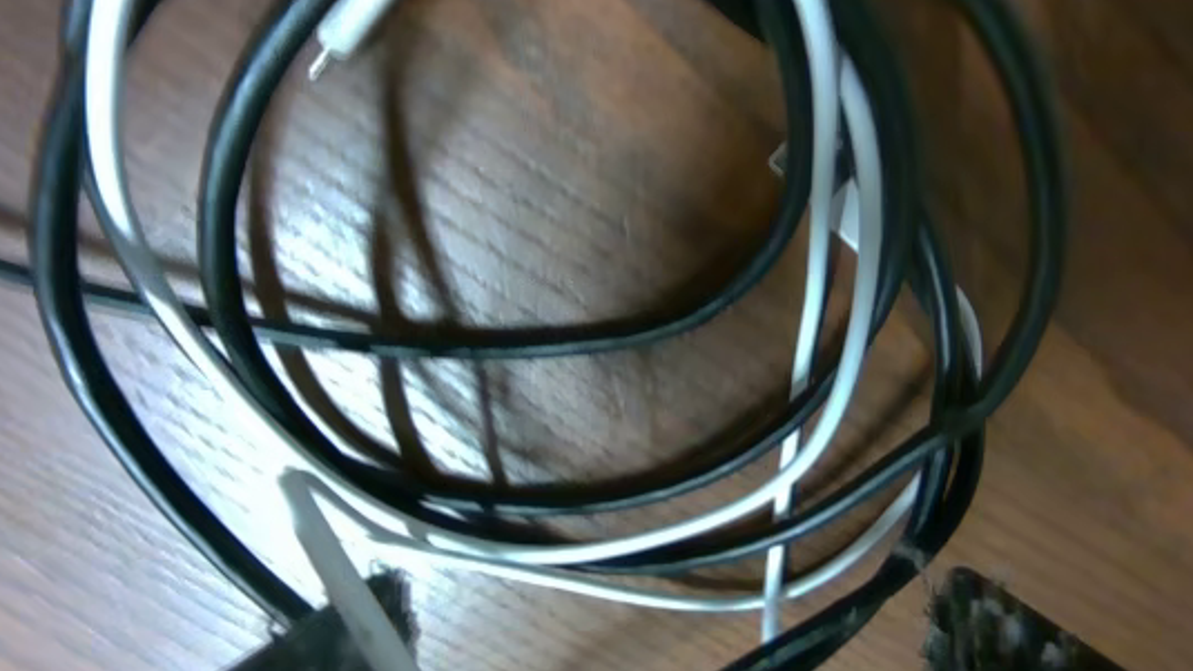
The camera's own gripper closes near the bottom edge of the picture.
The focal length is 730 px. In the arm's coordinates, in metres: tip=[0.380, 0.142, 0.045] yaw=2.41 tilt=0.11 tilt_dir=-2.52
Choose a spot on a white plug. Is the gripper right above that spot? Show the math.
White plug: pixel (353, 30)
Where the gripper would land: (649, 471)
Offset right in the image: about -0.048 m
Offset up in the image: about 0.082 m
Image right, in the arm's axes = (cos(yaw), sin(yaw)) = (cos(2.41), sin(2.41)) = (-0.744, 0.668)
Image up, in the arm's axes = (-sin(yaw), cos(yaw)) = (-0.668, -0.744)
Move = offset right * image right + offset up * image up = -0.048 * (-0.744, 0.668) + 0.082 * (-0.668, -0.744) = (-0.019, -0.093) m
New position = tip + move = (0.380, 0.142) + (-0.019, -0.093) = (0.361, 0.049) m
Length of the move = sqrt((-0.019)^2 + (-0.093)^2) = 0.095 m
Lined up (within 0.02 m)? 0.095 >= 0.02, so no
